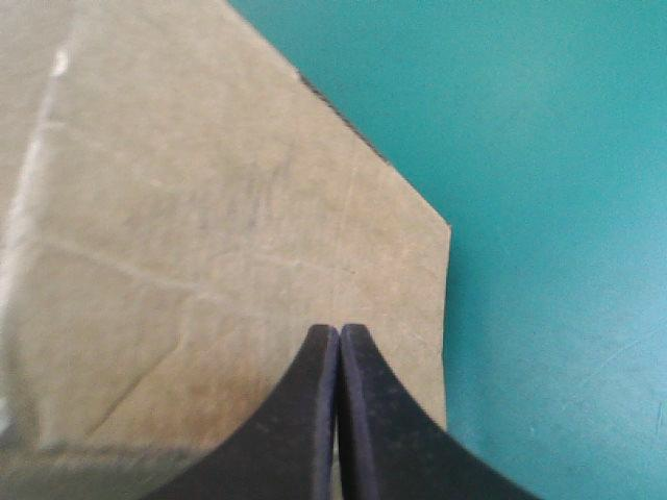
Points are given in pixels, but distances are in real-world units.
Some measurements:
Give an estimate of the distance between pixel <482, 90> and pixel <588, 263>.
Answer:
My estimate is 11.6 cm.
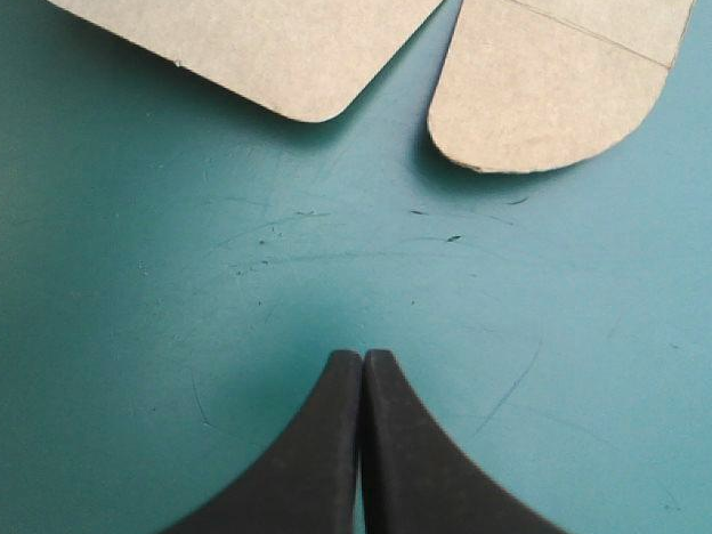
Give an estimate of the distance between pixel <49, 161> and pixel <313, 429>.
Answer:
My estimate is 20.0 cm.
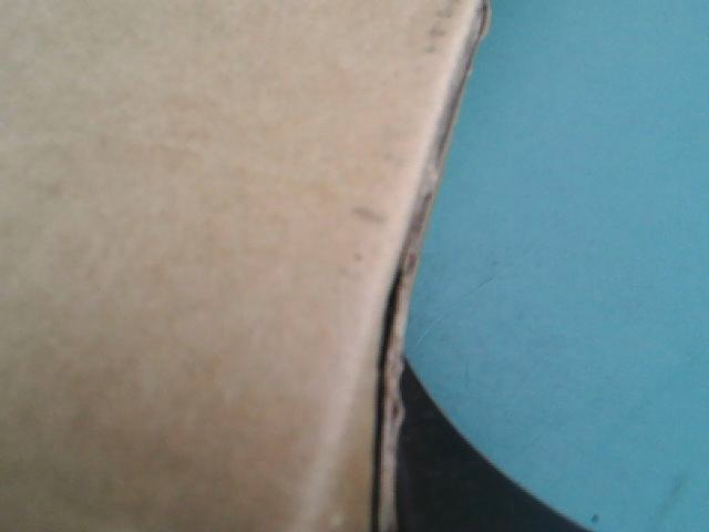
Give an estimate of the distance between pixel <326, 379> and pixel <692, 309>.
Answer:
My estimate is 23.2 cm.
